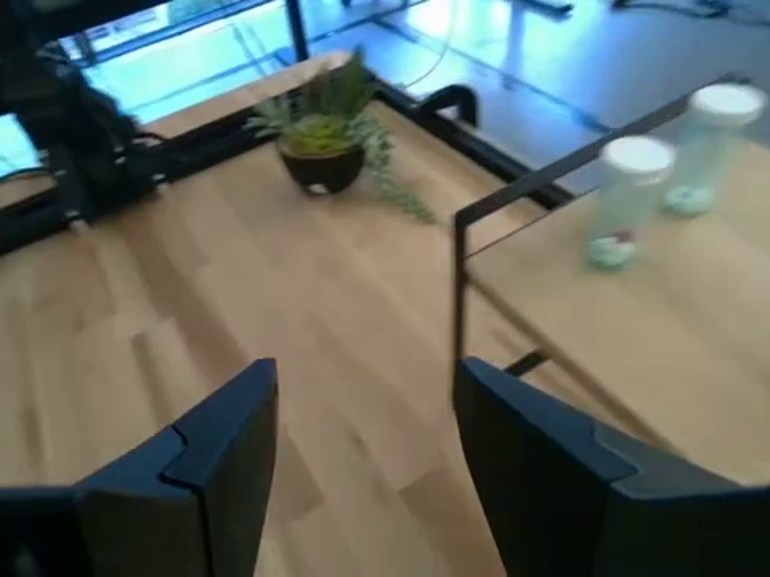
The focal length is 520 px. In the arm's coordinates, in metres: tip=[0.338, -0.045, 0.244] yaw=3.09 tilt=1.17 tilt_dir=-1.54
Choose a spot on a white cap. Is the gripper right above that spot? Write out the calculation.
White cap: pixel (729, 104)
Spot straight below the gripper: below the image
Offset right in the image ≈ 0.166 m
Offset up in the image ≈ 0.160 m
Image right, in the arm's axes = (cos(yaw), sin(yaw)) = (cos(3.09), sin(3.09)) = (-0.999, 0.052)
Image up, in the arm's axes = (-sin(yaw), cos(yaw)) = (-0.052, -0.999)
Move = offset right × image right + offset up × image up = 0.166 × (-0.999, 0.052) + 0.160 × (-0.052, -0.999) = (-0.174, -0.151) m
Target = tip + move = (0.338, -0.045) + (-0.174, -0.151) = (0.164, -0.196) m
Distance to move = √((-0.174)² + (-0.151)²) = 0.230 m
Lined up (within 0.02 m)? 0.230 ≥ 0.02, so no
